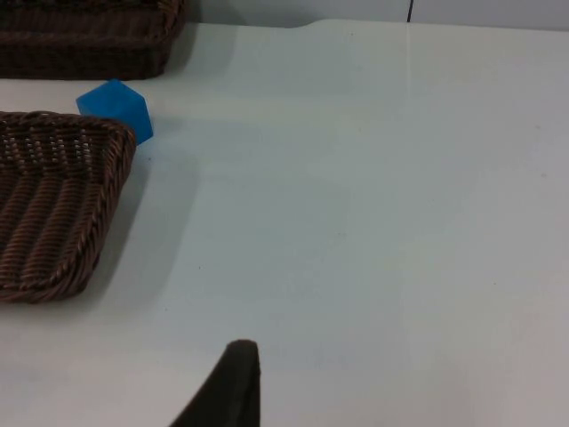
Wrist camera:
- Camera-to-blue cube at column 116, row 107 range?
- Approximately 53.8 centimetres.
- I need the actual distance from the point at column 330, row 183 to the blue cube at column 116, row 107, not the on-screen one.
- Approximately 22.4 centimetres.
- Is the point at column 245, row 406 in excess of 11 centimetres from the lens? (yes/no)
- No.
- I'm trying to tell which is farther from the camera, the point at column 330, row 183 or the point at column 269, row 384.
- The point at column 330, row 183.
